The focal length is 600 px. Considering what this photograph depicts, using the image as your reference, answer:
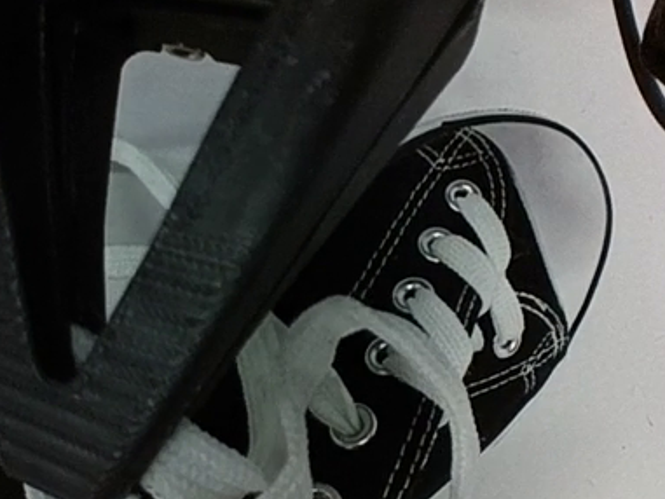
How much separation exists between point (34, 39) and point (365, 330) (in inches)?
3.33

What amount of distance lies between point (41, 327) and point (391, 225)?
0.098 metres

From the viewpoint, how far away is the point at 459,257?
0.137 m

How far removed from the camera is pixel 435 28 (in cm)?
5.4

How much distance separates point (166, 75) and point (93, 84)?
0.089 m

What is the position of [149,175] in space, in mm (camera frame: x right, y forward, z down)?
(-47, 148, -19)

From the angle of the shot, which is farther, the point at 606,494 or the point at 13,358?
the point at 606,494

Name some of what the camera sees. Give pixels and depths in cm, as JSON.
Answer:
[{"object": "white toe cap", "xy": [568, 178], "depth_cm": 17.5}]

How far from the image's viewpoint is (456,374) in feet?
0.383

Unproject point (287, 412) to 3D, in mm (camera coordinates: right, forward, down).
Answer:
(-7, 88, 24)

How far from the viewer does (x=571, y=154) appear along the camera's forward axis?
0.179 m

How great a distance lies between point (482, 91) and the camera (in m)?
0.222

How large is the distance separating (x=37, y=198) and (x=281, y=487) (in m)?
0.048

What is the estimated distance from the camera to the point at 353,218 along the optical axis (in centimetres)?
14.3

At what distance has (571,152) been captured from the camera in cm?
18.0

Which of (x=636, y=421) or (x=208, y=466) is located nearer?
(x=208, y=466)

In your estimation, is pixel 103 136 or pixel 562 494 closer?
pixel 103 136

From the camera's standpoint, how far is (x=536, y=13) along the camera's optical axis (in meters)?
0.255
